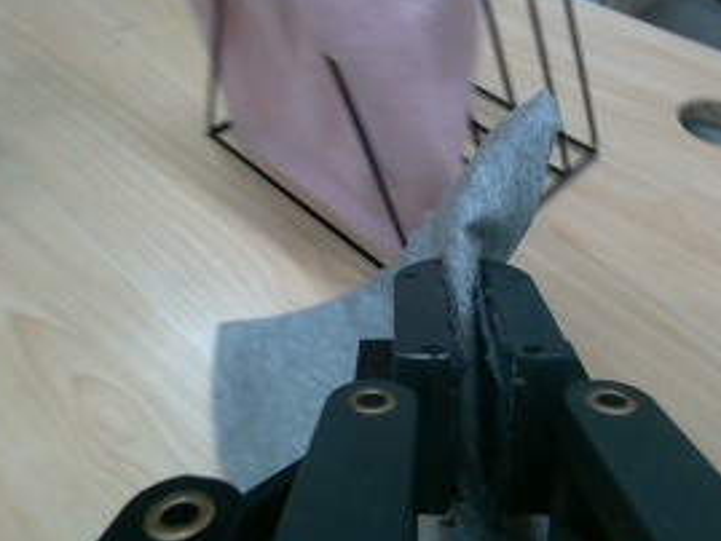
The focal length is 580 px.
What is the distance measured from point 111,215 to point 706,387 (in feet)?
1.066

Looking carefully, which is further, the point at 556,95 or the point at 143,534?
the point at 556,95

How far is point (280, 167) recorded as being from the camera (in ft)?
1.085

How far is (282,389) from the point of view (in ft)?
0.838

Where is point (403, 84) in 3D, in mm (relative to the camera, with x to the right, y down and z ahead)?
(17, -74, 229)

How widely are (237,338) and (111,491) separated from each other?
80 mm

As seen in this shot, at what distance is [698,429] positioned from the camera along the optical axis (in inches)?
9.53

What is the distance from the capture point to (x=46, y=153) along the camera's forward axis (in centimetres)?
38.3

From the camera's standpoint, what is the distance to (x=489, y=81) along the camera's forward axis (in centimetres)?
41.0

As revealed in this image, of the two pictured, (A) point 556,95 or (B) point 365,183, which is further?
(A) point 556,95

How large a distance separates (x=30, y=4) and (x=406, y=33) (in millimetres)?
430

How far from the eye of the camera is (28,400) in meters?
0.275

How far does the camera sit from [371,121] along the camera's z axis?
0.247 m

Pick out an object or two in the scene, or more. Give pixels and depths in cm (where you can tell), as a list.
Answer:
- grey hat (473, 237)
- wire rack (540, 70)
- pink hat (339, 70): 23.9 cm

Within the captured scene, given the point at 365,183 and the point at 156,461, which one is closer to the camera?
the point at 156,461

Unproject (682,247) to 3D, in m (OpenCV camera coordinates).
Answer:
(0.176, -0.012, 0.304)

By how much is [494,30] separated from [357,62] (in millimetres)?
262

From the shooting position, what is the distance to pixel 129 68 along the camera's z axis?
0.438 m
